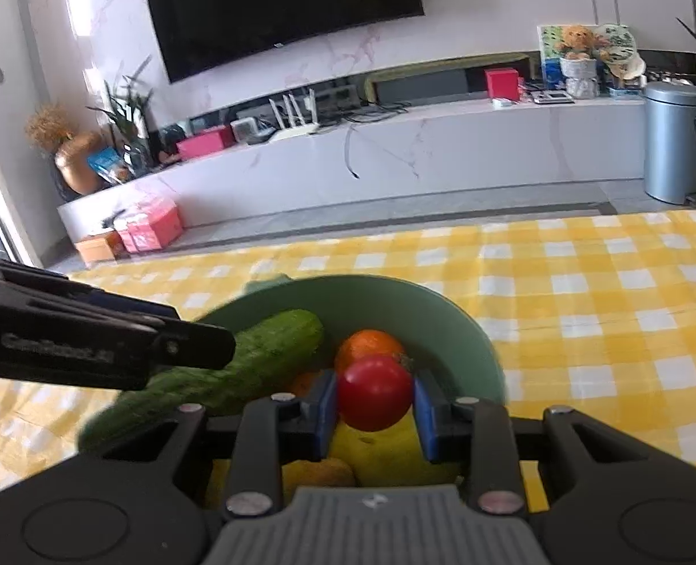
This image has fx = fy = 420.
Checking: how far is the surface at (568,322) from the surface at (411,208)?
~128.6 cm
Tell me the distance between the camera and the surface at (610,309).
~28.0 cm
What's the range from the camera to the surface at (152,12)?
~157.0 cm
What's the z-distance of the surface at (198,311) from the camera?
~42.8 cm
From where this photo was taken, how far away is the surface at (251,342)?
~21.9 cm
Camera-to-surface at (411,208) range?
~153.3 cm
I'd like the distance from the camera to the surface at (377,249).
~44.9 cm
